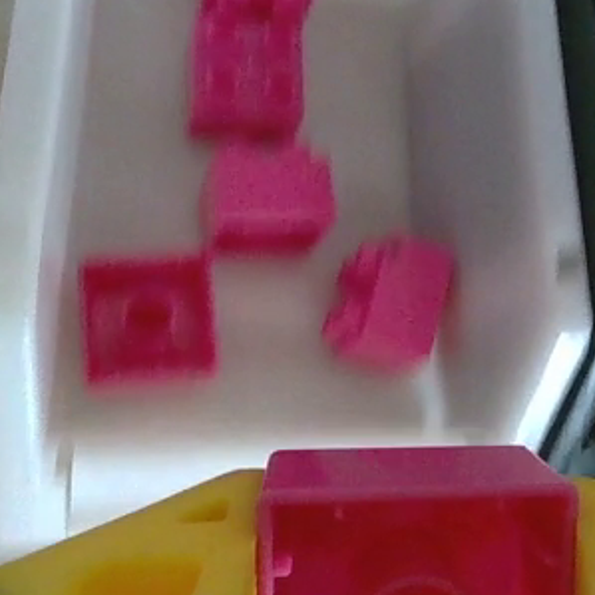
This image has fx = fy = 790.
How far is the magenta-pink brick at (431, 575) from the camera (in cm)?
7.0
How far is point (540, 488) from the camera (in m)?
0.074
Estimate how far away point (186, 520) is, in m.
0.078
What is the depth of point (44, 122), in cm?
14.4
